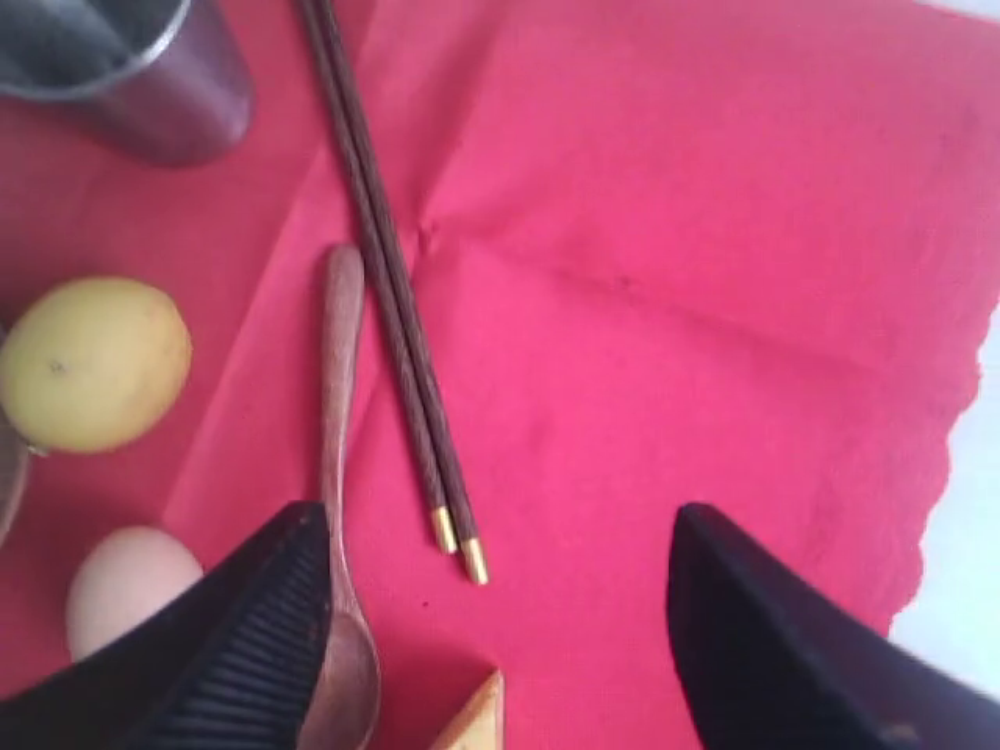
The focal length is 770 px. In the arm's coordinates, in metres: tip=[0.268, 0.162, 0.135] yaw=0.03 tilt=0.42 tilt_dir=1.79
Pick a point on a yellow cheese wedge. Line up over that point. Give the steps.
Yellow cheese wedge: pixel (477, 727)
Spot straight below the gripper: (528, 464)
Offset right in the image ≈ -0.013 m
Offset up in the image ≈ -0.074 m
Image right, in the arm's axes = (cos(yaw), sin(yaw)) = (cos(0.03), sin(0.03)) = (1.000, 0.030)
Image up, in the arm's axes = (-sin(yaw), cos(yaw)) = (-0.030, 1.000)
Move = offset right · image right + offset up · image up = -0.013 · (1.000, 0.030) + (-0.074) · (-0.030, 1.000) = (-0.011, -0.074) m
New position = tip + move = (0.268, 0.162) + (-0.011, -0.074) = (0.257, 0.088) m
Length of the move = √((-0.011)² + (-0.074)²) = 0.075 m
Already lined up (within 0.02 m)? 0.075 ≥ 0.02, so no
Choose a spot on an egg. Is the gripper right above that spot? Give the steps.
Egg: pixel (141, 569)
Spot straight below the gripper: (528, 464)
Offset right in the image ≈ -0.118 m
Offset up in the image ≈ -0.031 m
Image right, in the arm's axes = (cos(yaw), sin(yaw)) = (cos(0.03), sin(0.03)) = (1.000, 0.030)
Image up, in the arm's axes = (-sin(yaw), cos(yaw)) = (-0.030, 1.000)
Move = offset right · image right + offset up · image up = -0.118 · (1.000, 0.030) + (-0.031) · (-0.030, 1.000) = (-0.117, -0.035) m
New position = tip + move = (0.268, 0.162) + (-0.117, -0.035) = (0.151, 0.127) m
Length of the move = √((-0.117)² + (-0.035)²) = 0.122 m
Lined up (within 0.02 m)? 0.122 ≥ 0.02, so no
